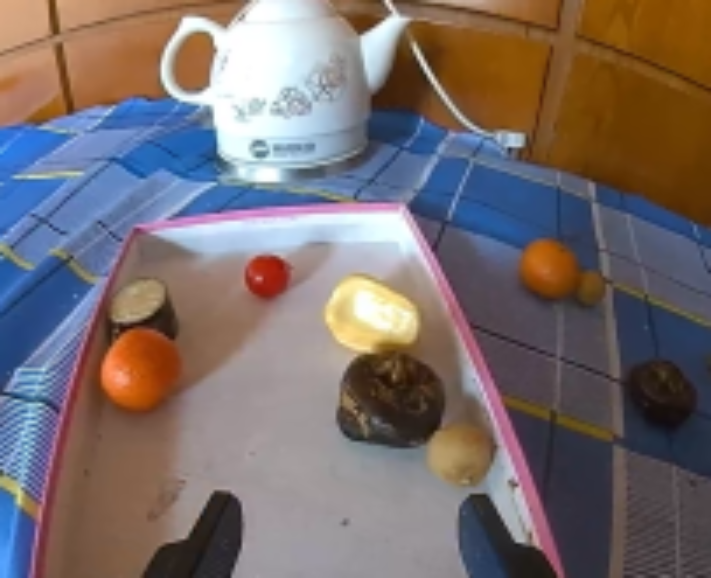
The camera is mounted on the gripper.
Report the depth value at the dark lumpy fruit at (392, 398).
About 19.0cm.
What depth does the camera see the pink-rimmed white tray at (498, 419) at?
About 18.3cm.
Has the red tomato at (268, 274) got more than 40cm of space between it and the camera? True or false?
False.
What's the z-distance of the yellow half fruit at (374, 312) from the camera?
About 22.7cm.
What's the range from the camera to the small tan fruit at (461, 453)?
About 17.2cm.
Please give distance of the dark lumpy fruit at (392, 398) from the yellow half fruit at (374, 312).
About 5.0cm.
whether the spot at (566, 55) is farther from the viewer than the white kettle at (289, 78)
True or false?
True.
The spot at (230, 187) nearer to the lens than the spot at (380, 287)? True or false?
False.
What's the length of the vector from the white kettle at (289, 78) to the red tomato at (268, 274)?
About 19.4cm.
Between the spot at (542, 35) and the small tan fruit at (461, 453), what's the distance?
About 48.6cm.
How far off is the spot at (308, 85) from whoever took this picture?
About 36.5cm.
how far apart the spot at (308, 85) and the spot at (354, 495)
About 32.0cm.
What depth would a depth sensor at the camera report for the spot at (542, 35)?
About 44.8cm.
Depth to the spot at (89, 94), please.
About 67.0cm.
